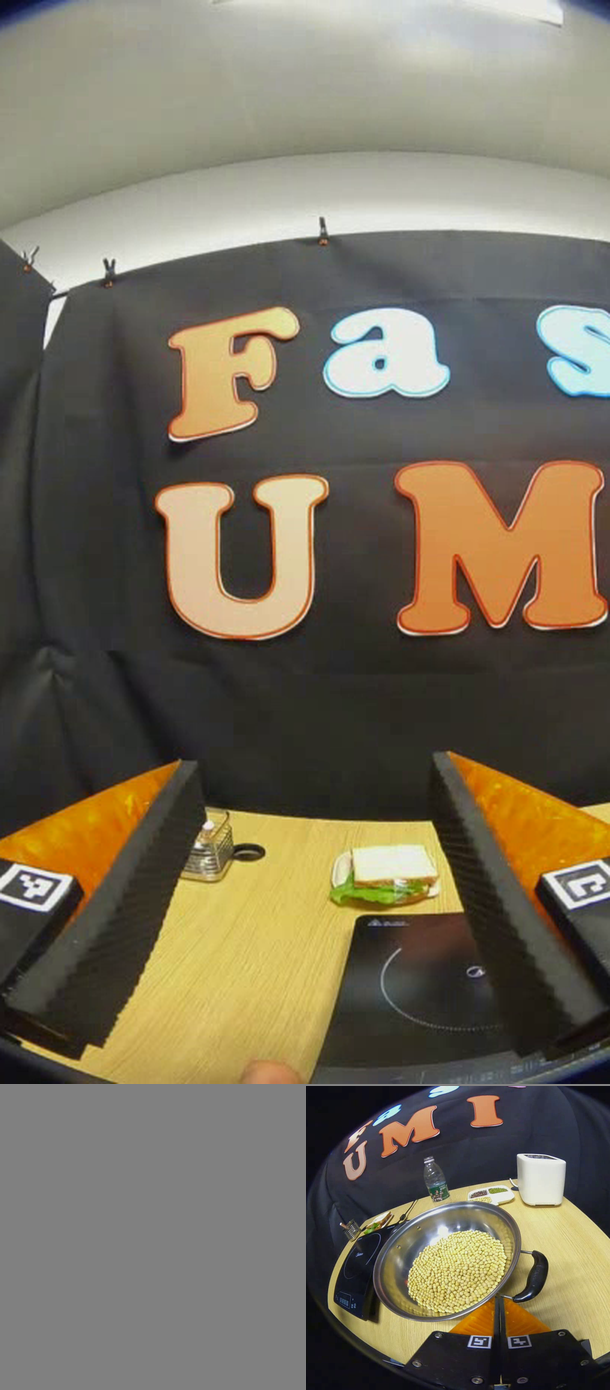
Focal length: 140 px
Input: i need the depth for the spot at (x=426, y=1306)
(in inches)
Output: 7.3 in.
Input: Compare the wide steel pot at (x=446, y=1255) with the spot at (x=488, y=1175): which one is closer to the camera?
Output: The wide steel pot at (x=446, y=1255).
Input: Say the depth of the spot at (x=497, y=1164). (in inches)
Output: 22.8 in.
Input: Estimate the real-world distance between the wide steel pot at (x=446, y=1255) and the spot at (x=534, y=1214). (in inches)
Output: 9.5 in.
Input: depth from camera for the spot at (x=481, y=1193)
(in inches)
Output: 18.6 in.
